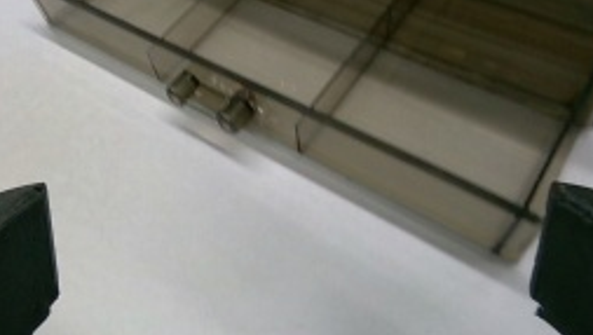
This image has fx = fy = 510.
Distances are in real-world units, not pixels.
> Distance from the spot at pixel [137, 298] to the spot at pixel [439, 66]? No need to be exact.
About 6 in.
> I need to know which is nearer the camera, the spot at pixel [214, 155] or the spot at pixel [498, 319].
It's the spot at pixel [498, 319].
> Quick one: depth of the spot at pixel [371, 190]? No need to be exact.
Roughly 7 in from the viewpoint.
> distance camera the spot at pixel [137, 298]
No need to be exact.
It's about 6 in away.
